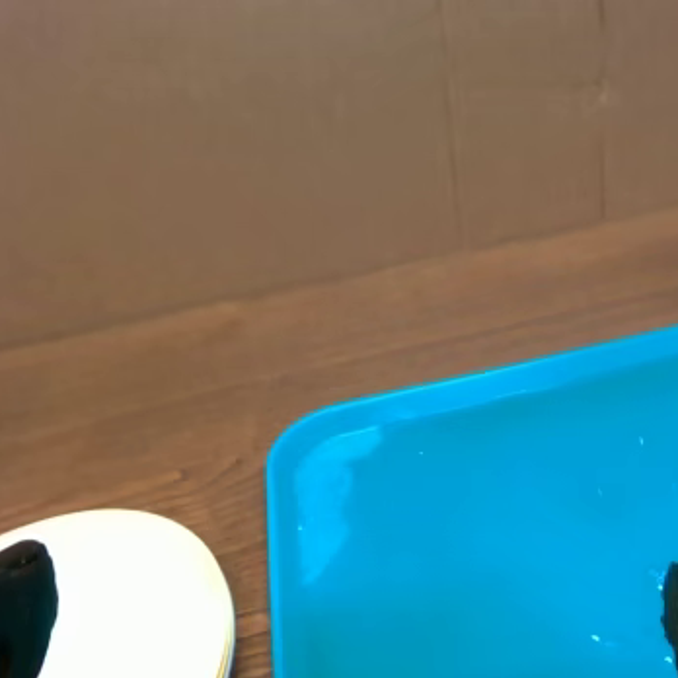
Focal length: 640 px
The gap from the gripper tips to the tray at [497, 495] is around 24.5 cm.
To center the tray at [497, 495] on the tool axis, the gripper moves 6.9 cm to the right and 13.8 cm down.
